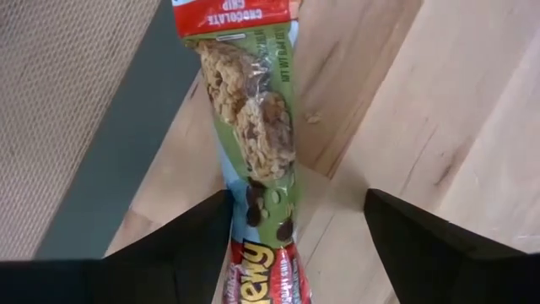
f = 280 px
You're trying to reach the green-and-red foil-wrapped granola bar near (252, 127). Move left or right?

left

